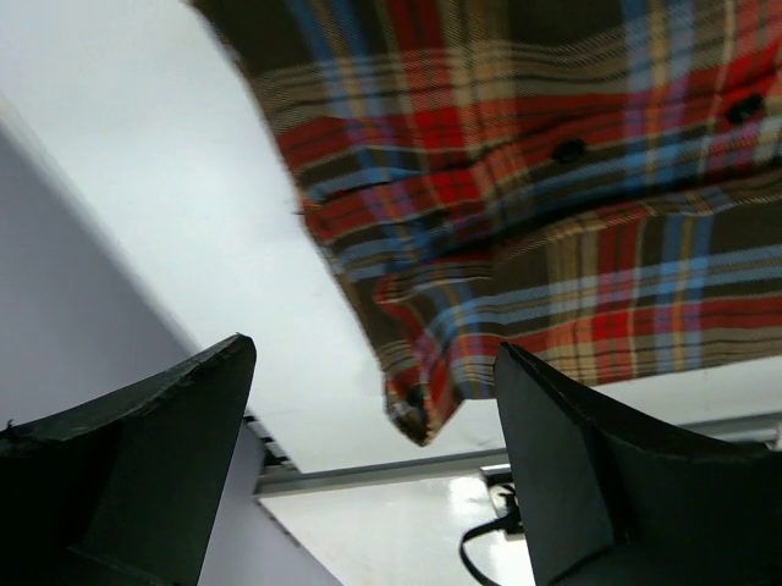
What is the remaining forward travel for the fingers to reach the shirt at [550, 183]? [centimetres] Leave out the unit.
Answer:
9.4
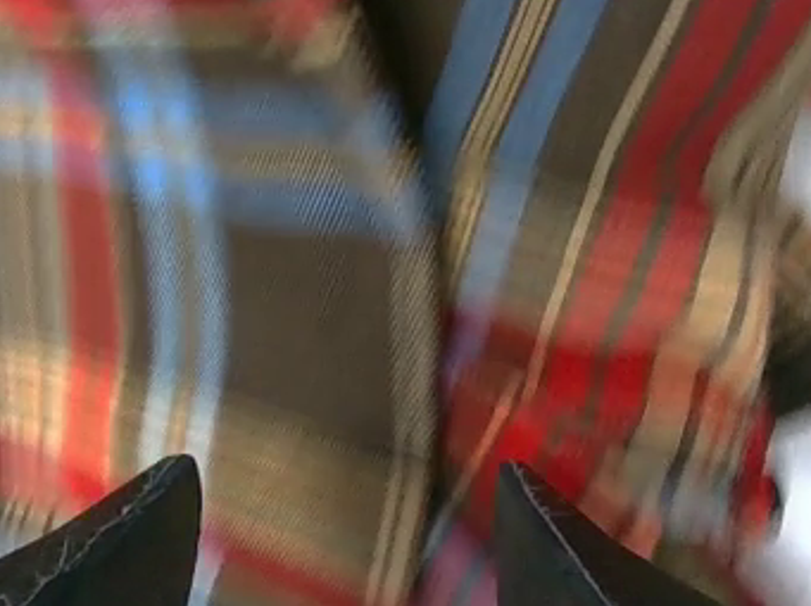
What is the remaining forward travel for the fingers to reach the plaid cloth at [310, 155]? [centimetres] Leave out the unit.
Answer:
5.1
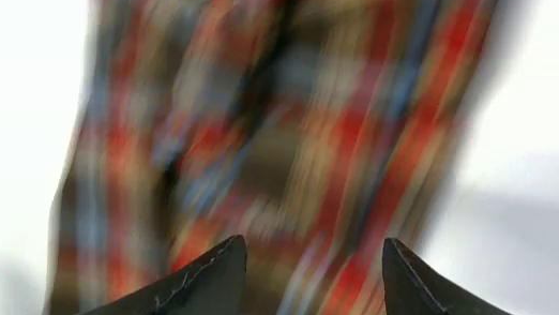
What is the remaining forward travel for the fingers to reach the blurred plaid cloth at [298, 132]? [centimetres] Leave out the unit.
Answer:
11.6
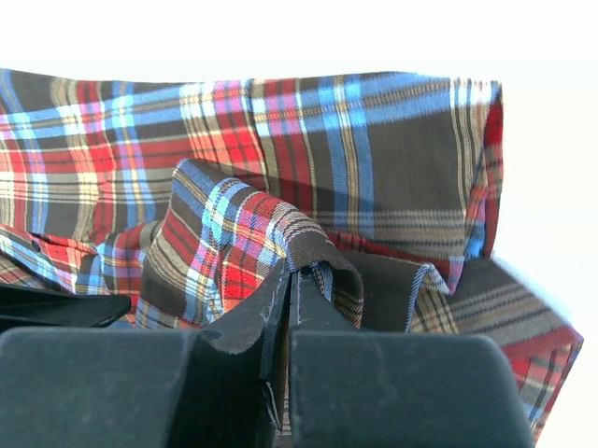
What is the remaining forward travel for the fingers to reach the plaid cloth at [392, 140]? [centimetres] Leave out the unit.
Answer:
5.6
